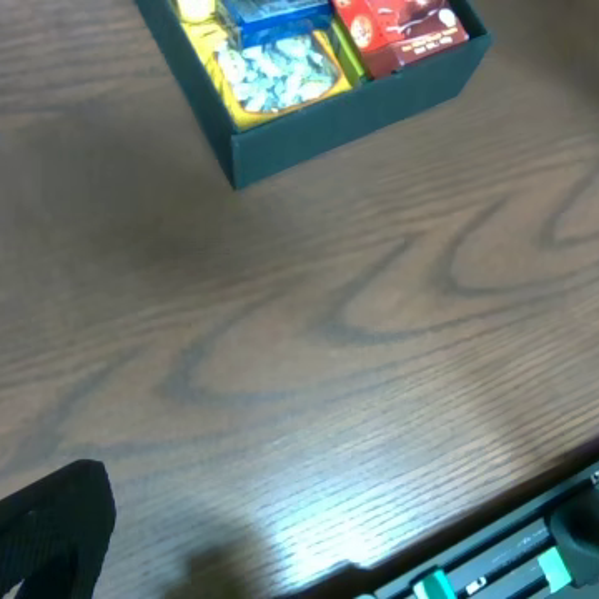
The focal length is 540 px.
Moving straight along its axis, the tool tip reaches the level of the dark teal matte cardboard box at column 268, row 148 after 299 millimeters.
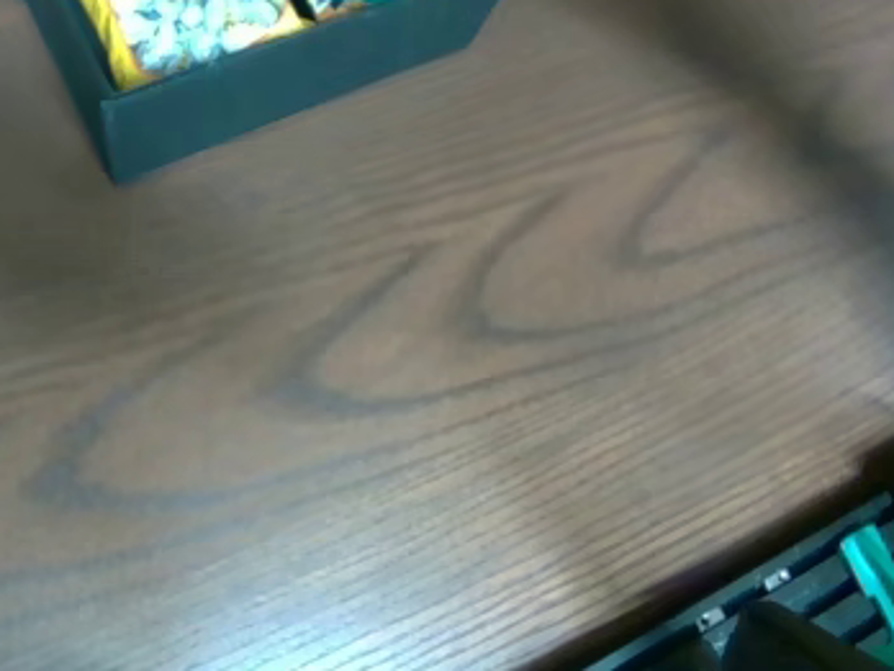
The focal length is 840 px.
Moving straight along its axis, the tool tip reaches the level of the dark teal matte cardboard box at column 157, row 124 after 293 millimeters.
